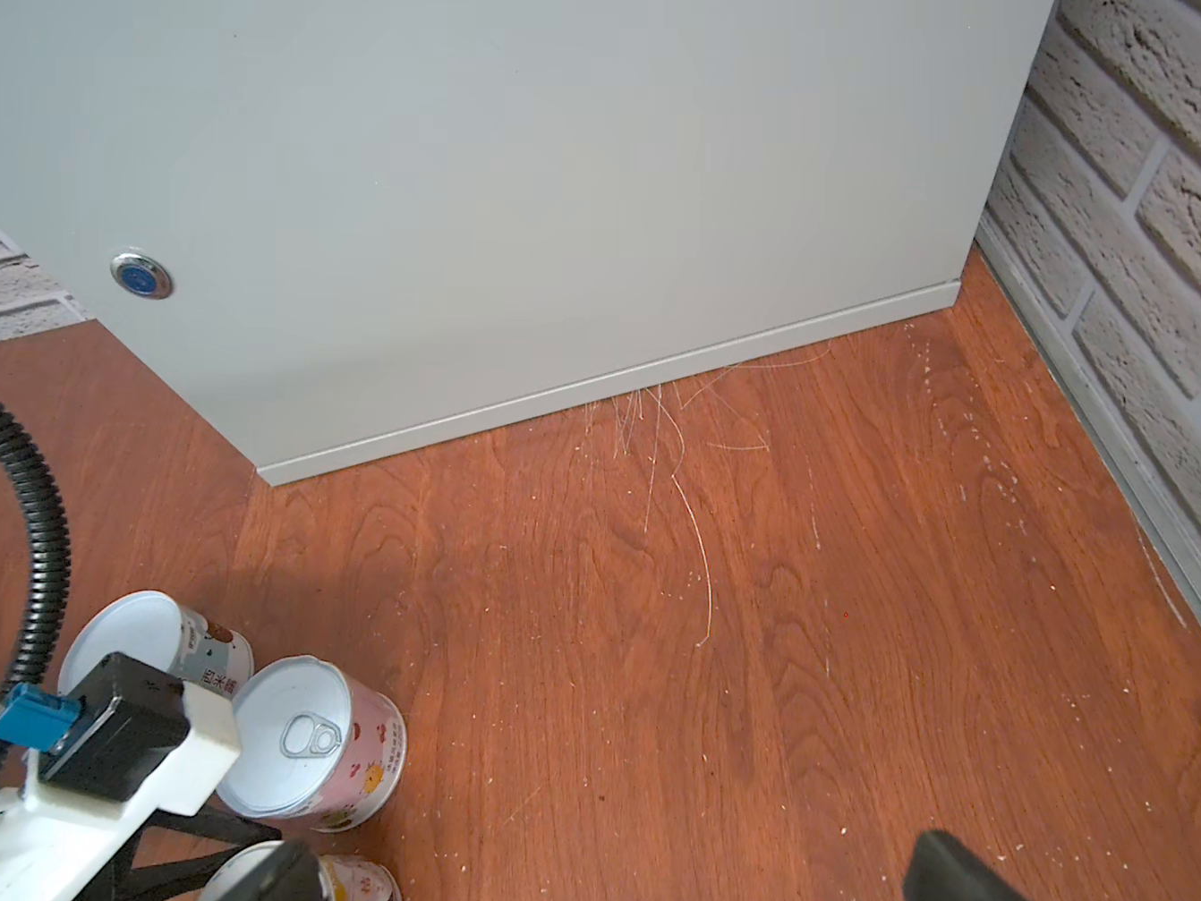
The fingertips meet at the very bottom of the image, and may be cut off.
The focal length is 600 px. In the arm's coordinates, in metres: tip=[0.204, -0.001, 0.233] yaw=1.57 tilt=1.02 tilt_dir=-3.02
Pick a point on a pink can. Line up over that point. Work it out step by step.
Pink can: pixel (322, 732)
Going straight down, the gripper lands at: (702, 893)
Offset right in the image ≈ -0.180 m
Offset up in the image ≈ 0.067 m
Image right, in the arm's axes = (cos(yaw), sin(yaw)) = (cos(1.57), sin(1.57)) = (0.001, 1.000)
Image up, in the arm's axes = (-sin(yaw), cos(yaw)) = (-1.000, 0.001)
Move = offset right * image right + offset up * image up = -0.180 * (0.001, 1.000) + 0.067 * (-1.000, 0.001) = (-0.067, -0.180) m
New position = tip + move = (0.204, -0.001) + (-0.067, -0.180) = (0.137, -0.181) m
Length of the move = sqrt((-0.067)^2 + (-0.180)^2) = 0.192 m
Lined up already (within 0.02 m)? 0.192 >= 0.02, so no
